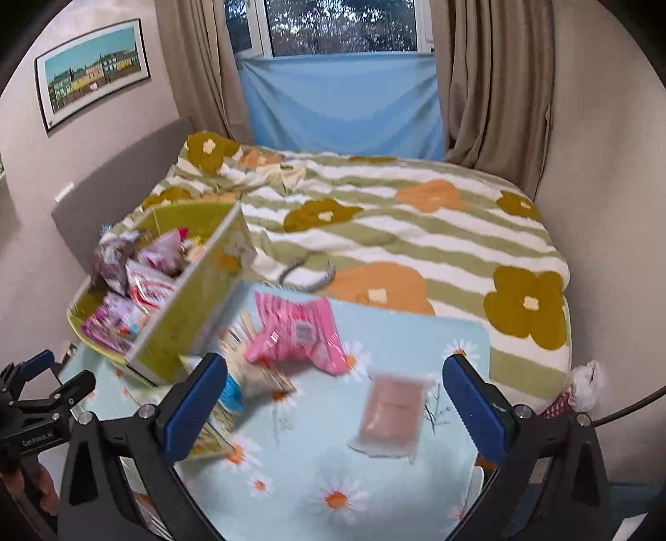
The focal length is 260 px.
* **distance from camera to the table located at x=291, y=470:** 23.0 cm
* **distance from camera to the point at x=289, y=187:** 100.8 cm
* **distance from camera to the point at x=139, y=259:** 31.7 cm
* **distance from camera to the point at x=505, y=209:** 78.2 cm
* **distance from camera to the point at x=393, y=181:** 94.7 cm
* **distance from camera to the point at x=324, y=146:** 142.9 cm
